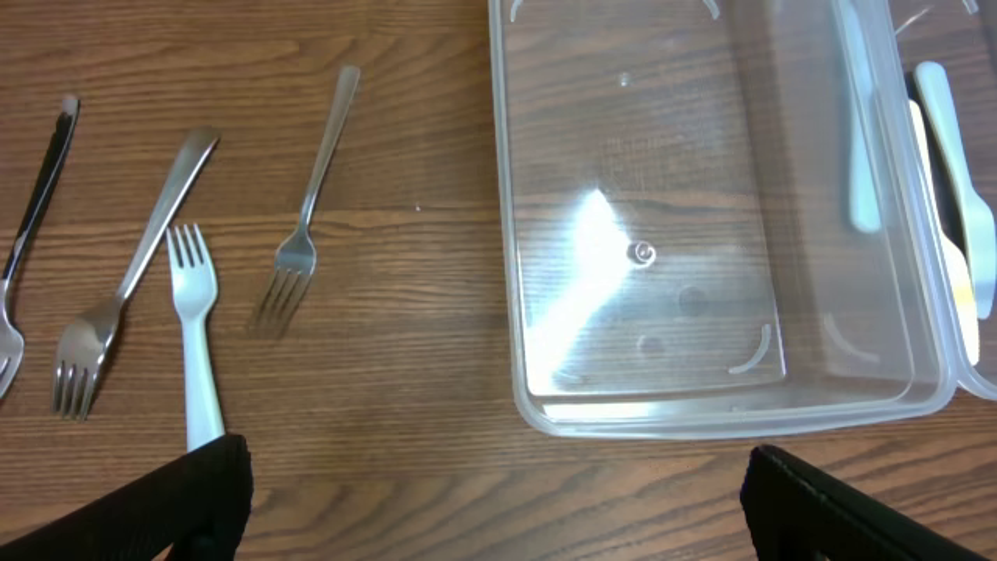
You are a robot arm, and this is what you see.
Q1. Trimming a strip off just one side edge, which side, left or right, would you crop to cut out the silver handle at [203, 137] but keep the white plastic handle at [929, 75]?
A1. left

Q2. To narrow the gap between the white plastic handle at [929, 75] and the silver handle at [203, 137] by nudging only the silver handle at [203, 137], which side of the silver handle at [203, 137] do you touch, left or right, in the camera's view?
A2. left

